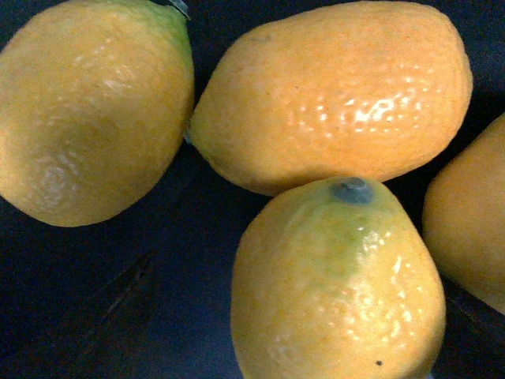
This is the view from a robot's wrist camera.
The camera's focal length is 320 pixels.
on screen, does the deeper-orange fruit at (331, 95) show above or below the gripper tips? above
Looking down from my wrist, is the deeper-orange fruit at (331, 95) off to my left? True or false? false
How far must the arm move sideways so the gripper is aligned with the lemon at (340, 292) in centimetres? right by 0.9
